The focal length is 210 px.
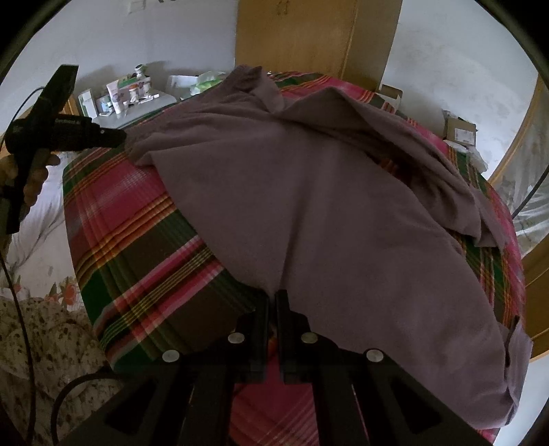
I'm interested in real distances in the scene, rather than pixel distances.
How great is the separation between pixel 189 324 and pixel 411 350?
16.0cm

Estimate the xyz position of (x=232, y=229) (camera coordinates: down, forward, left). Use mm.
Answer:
(-9, 159, 30)

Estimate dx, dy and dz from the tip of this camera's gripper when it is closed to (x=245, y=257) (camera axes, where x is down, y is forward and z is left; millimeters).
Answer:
(-25, 17, 20)

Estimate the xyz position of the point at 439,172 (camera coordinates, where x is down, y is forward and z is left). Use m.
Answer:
(-0.074, 0.166, -0.180)

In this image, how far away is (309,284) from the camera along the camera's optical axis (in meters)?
0.141

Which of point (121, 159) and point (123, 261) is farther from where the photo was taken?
point (121, 159)

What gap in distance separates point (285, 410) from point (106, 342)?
5.22 inches

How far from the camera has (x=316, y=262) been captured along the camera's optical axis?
5.93 inches

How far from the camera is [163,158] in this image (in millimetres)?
198

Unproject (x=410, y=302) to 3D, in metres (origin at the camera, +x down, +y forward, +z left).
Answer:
(0.048, 0.134, -0.107)

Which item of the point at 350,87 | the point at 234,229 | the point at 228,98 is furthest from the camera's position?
the point at 350,87

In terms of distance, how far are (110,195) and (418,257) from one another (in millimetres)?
318

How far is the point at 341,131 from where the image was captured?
231mm

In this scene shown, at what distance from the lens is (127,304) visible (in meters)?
0.124

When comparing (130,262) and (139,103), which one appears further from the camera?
(139,103)

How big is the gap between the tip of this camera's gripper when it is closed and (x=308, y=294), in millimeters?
25

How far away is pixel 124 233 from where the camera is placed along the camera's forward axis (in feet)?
0.514

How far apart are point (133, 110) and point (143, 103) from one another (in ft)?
0.225

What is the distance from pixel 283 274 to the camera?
141mm

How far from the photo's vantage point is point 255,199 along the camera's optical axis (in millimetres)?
173

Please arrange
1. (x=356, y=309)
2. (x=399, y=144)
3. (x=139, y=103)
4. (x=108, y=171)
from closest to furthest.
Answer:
1. (x=356, y=309)
2. (x=399, y=144)
3. (x=108, y=171)
4. (x=139, y=103)

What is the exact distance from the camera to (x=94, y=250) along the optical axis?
0.469 ft

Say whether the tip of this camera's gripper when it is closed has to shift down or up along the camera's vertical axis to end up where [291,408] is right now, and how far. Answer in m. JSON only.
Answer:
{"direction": "down", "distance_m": 0.067}

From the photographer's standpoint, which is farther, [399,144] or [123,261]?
[399,144]

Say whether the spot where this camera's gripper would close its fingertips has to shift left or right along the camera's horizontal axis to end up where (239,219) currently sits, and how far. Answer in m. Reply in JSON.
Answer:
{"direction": "left", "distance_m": 0.027}

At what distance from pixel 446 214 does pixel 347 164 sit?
0.126 m

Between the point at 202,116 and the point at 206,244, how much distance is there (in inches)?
7.95
